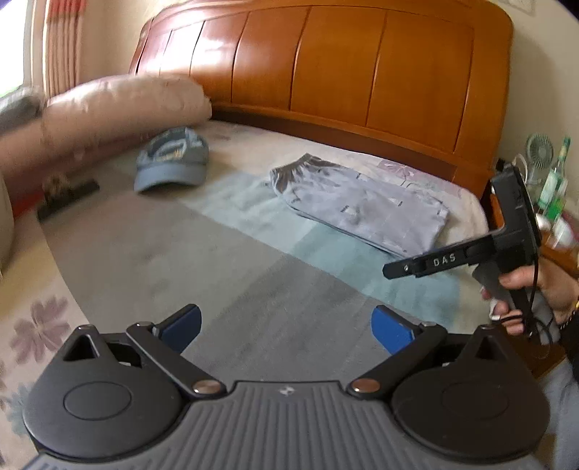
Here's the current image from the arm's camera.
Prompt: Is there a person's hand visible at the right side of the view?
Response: Yes, a hand gripping a black device is visible on the right.

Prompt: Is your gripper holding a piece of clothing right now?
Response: No, your gripper is open and empty.

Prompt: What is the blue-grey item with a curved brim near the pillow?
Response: A cap.

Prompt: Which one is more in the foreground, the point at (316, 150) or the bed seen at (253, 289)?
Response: bed seen at (253, 289)

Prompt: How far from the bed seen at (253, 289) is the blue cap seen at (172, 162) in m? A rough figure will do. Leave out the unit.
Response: 0.35

